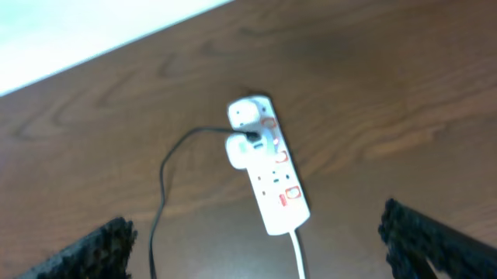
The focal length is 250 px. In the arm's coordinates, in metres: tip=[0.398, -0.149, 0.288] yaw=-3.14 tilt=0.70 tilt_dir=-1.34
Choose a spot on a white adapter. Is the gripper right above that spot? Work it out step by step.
White adapter: at (259, 155)
Where the gripper would land: (282, 209)
Gap right in the image ~ -0.028 m
Gap up in the image ~ 0.072 m
Image right, in the arm's axes = (cos(yaw), sin(yaw)) = (cos(-3.14), sin(-3.14)) = (-1.000, -0.002)
Image up, in the arm's axes = (-sin(yaw), cos(yaw)) = (0.002, -1.000)
Move = gap right * image right + gap up * image up = -0.028 * (-1.000, -0.002) + 0.072 * (0.002, -1.000) = (0.028, -0.072) m
New position = tip + move = (0.398, -0.149) + (0.028, -0.072) = (0.426, -0.221) m
Length of the move = sqrt(0.028**2 + (-0.072)**2) = 0.077 m
Lined up (within 0.02 m)? 0.077 >= 0.02, so no
